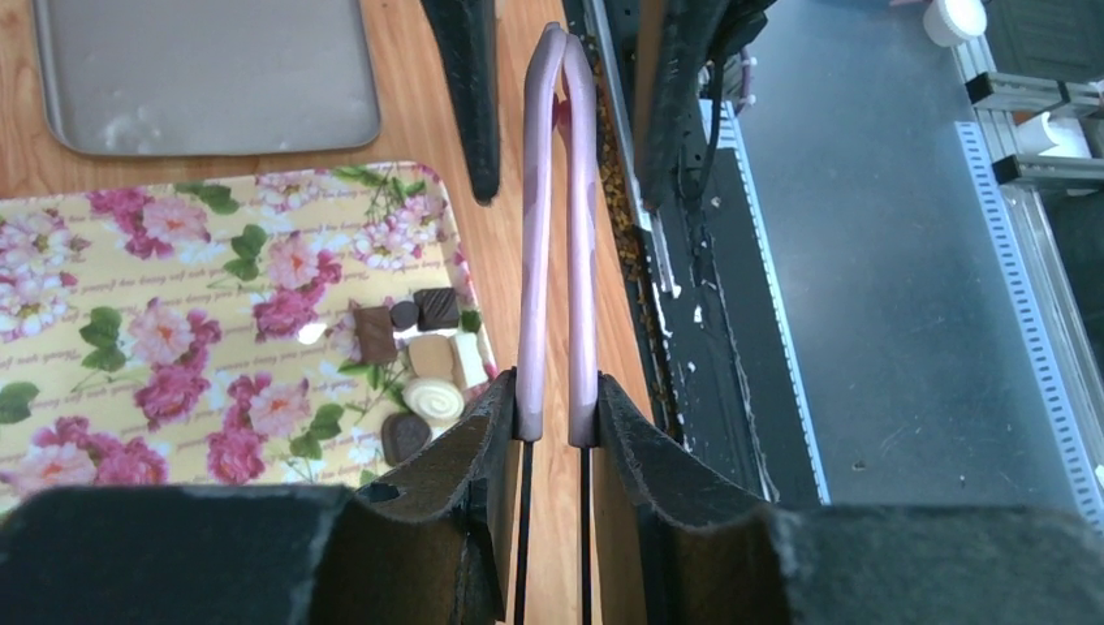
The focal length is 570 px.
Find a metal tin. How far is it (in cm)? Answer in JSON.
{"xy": [197, 77], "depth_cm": 35.6}
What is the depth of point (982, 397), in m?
0.572
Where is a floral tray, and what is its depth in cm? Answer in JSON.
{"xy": [185, 378], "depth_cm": 31.5}
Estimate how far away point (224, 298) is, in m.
0.331
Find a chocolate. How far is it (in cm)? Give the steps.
Position in the image: (404, 432)
Opposite edges: (383, 448), (424, 420)
Apparent size = √((424 − 383)² + (448 − 420)²) = 50 px
Actual size ≈ 2.9 cm
Depth = focal length × actual size ÷ apparent size = 570 × 2.9 ÷ 50 = 33.1 cm
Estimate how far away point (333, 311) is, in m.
0.353
